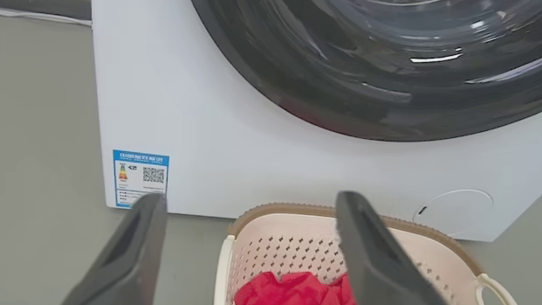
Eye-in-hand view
How far apart, point to point, are the spot at pixel 309,162 and the spot at pixel 312,86, in cm? A rough figure will do.
~13 cm
Are the camera and the spot at pixel 61,111 separated by more than 56 cm? Yes or no?
yes
Check whether the distance from the camera to the spot at pixel 371,152 exceeds 29 cm. Yes or no?
yes
Say which is nearer to the lens: the spot at pixel 149,135 or the spot at pixel 168,24.
the spot at pixel 168,24
